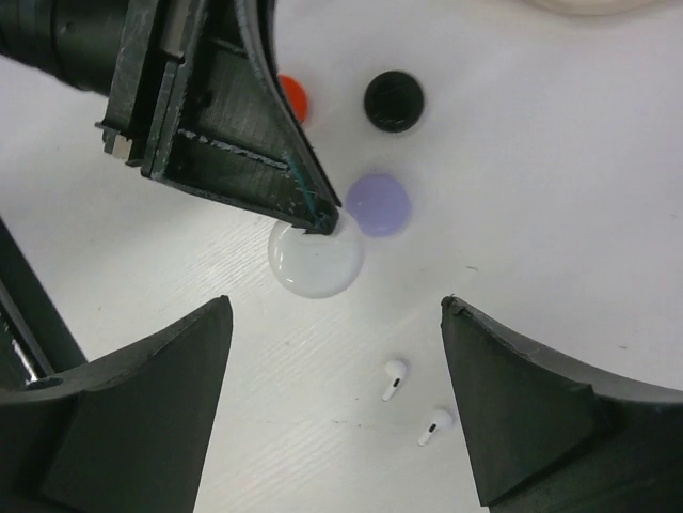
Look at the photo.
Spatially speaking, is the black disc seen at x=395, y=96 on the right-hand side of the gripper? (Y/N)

Y

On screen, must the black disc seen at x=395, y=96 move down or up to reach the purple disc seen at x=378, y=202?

down

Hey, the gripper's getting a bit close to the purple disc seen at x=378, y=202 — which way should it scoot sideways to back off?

left

